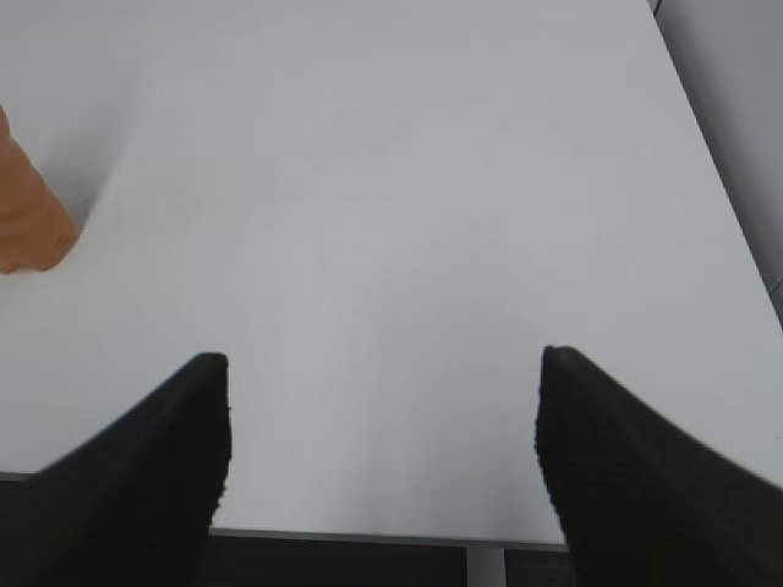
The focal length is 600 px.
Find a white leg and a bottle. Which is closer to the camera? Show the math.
White leg: pixel (485, 561), depth ≈ 33.5 cm
Bottle: pixel (37, 226), depth ≈ 40.3 cm
Depths: 33.5 < 40.3
Closer: white leg
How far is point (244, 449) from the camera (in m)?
0.349
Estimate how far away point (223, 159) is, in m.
0.489
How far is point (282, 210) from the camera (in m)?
0.457
